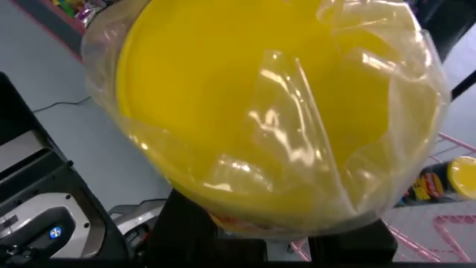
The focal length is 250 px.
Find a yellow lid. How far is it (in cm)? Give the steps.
Pixel: (462, 170)
Endpoints: (462, 156), (462, 195)
Size in the image = 195 - 156 = 39 px
Real size: about 6.4 cm
Distance = focal length * real size / size in the image = 250 * 6.4 / 39 = 41.0 cm
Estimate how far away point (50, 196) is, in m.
0.402
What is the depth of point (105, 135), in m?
1.381
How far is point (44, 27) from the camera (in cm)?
179.5
